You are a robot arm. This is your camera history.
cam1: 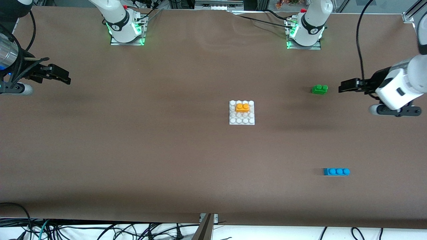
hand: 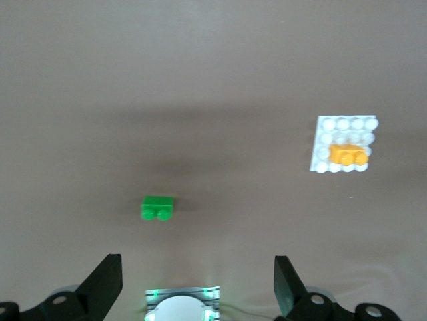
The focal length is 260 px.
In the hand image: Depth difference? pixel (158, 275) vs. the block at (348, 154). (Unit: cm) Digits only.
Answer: 13.1
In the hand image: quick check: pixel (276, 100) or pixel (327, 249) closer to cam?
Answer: pixel (276, 100)
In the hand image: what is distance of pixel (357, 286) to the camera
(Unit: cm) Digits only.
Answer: 77.2
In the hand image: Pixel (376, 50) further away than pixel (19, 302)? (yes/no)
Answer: no
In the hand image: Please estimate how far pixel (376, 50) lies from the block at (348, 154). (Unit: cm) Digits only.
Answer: 21.1
